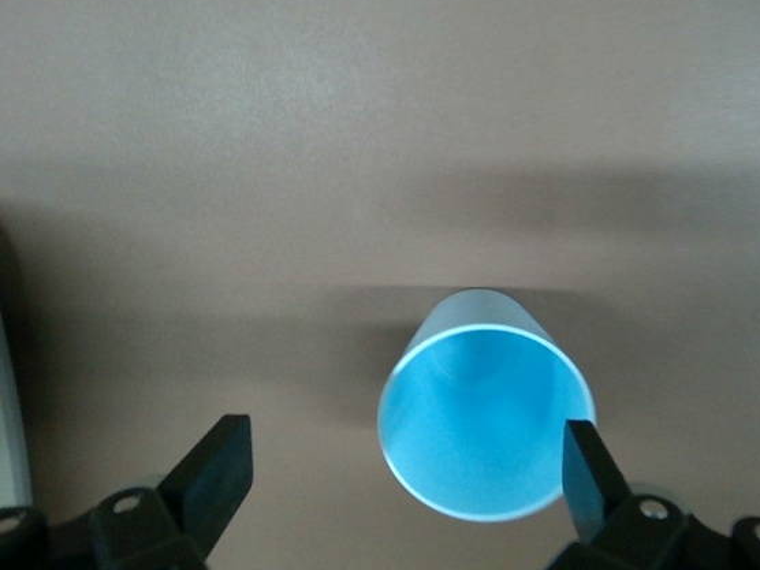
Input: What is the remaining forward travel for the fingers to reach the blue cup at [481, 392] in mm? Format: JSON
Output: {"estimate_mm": 98}
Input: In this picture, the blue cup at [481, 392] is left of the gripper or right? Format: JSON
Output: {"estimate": "right"}
